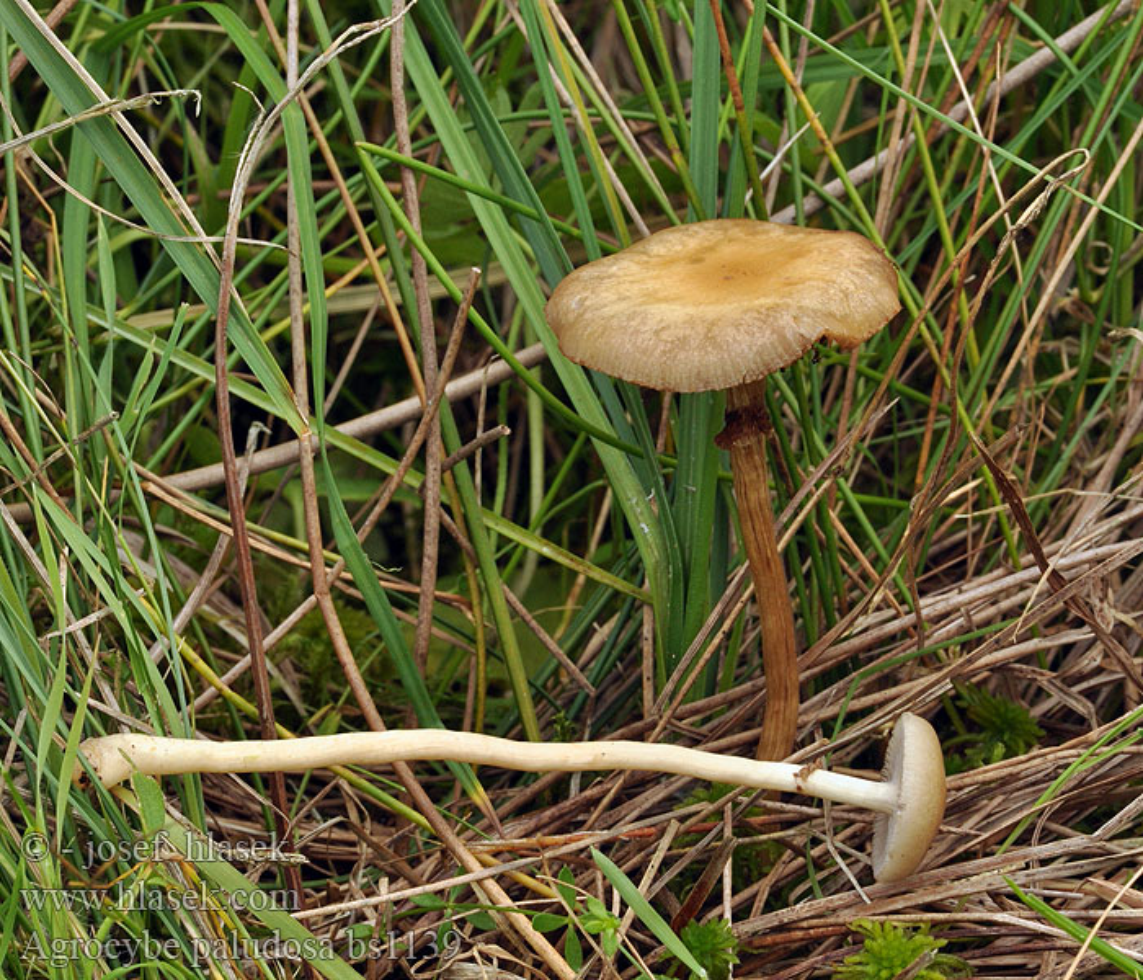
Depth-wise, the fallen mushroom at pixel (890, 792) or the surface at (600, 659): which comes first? The fallen mushroom at pixel (890, 792)
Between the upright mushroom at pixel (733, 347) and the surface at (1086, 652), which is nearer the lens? The upright mushroom at pixel (733, 347)
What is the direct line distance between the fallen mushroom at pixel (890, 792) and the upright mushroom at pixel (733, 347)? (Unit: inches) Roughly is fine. 2 in
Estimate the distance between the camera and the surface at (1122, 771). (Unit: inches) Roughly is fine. 8 in
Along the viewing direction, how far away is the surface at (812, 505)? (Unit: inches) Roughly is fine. 9 in
